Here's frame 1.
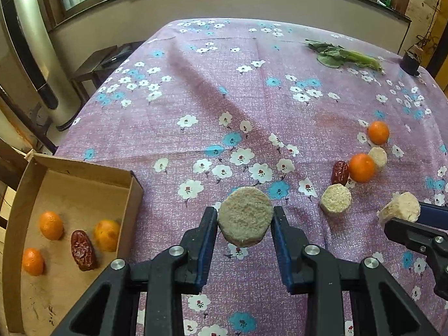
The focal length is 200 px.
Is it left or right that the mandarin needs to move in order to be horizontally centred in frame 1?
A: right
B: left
B
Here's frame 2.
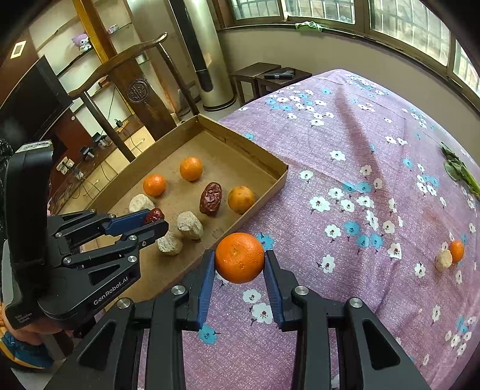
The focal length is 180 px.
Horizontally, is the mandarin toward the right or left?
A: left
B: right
A
